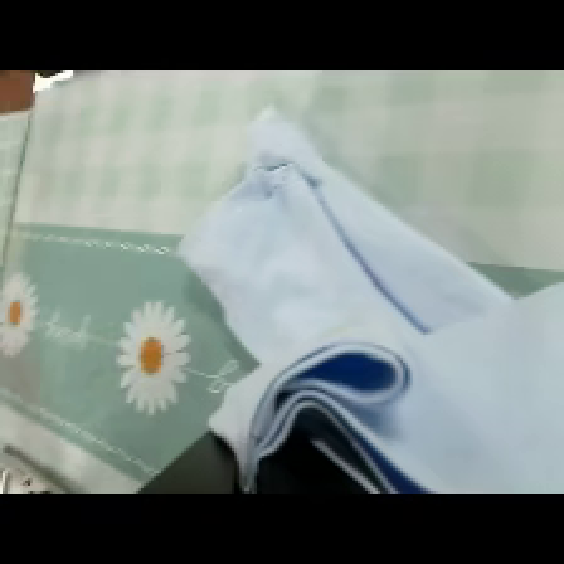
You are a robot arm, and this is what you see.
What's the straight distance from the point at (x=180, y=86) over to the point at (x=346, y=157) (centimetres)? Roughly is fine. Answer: About 25 centimetres, straight-line.
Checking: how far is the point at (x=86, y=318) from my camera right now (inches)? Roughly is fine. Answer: Its depth is about 28 inches.
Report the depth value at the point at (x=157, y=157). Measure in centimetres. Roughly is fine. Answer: 64 centimetres or so.
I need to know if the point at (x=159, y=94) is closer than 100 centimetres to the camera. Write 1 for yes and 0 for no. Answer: 1
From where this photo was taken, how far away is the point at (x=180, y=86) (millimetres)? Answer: Estimated at 627 millimetres.
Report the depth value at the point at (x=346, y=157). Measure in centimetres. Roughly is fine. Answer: 47 centimetres.
